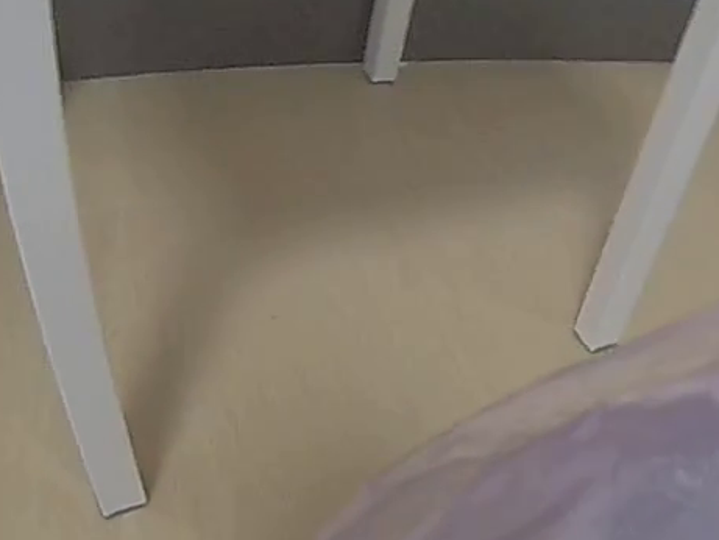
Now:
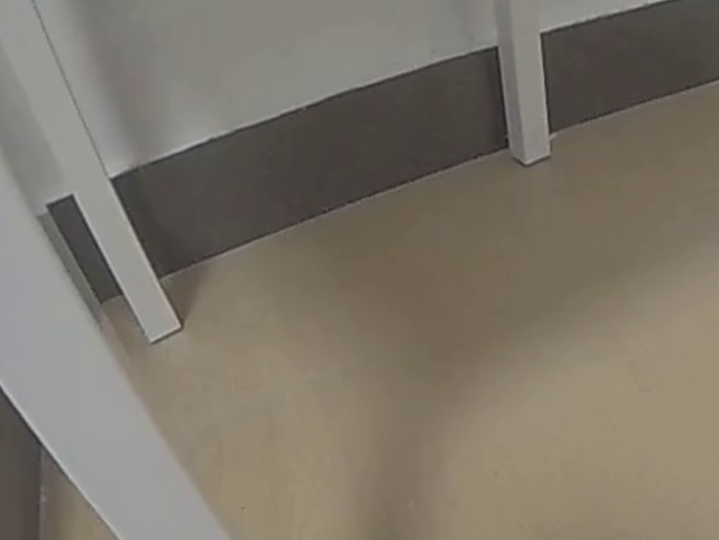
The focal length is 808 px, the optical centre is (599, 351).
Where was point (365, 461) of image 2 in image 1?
[173, 283]
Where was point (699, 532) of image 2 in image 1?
[416, 401]
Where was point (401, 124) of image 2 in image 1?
[279, 16]
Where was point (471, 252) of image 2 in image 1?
[305, 142]
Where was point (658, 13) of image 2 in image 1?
out of view
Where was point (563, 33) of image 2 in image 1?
out of view
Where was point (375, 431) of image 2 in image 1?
[186, 262]
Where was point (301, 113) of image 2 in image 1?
out of view
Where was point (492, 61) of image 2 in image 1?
out of view
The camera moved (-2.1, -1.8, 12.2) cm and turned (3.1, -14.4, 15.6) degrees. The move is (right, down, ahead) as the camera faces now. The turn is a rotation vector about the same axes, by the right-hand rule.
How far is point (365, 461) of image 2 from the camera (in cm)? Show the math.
Match in image 1: (173, 283)
Lens distortion: too large to triangulate
Estimated depth ≈ 44.4 cm
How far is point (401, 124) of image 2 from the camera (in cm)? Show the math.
Match in image 1: (279, 16)
Lens distortion: too large to triangulate
Estimated depth ≈ 62.9 cm
